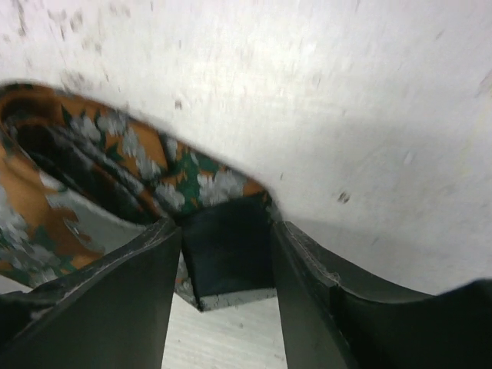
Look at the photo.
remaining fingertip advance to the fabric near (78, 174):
3.1 centimeters
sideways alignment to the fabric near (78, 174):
left: 7.5 centimeters
